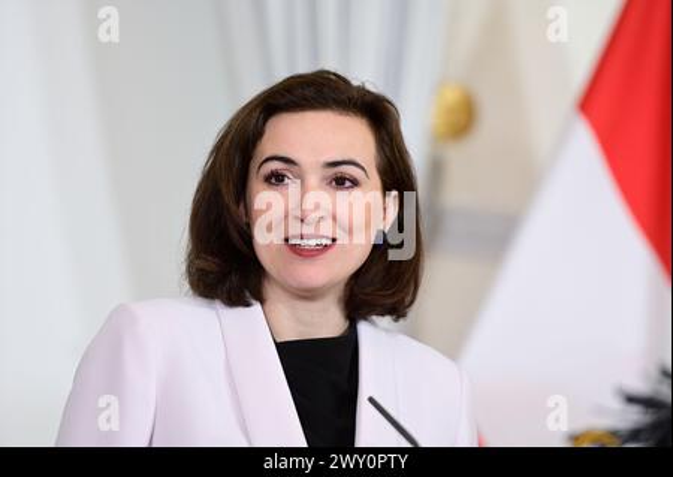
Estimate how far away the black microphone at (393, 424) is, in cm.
295.7
